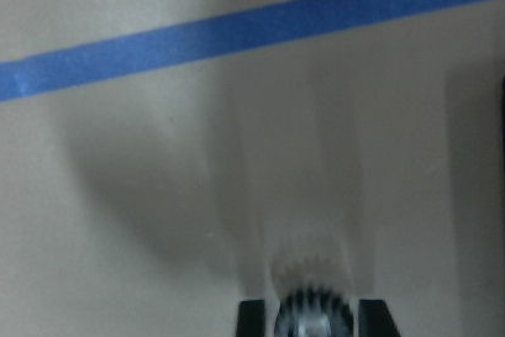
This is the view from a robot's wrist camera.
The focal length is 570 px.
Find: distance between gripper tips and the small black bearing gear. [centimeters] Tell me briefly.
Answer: 1.1 centimetres.
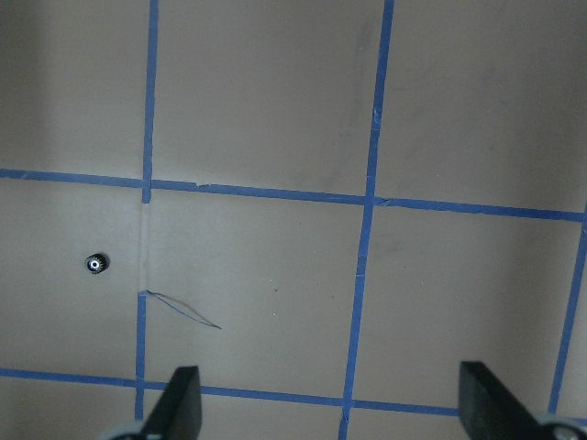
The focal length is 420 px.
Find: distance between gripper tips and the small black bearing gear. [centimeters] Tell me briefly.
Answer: 39.7 centimetres.
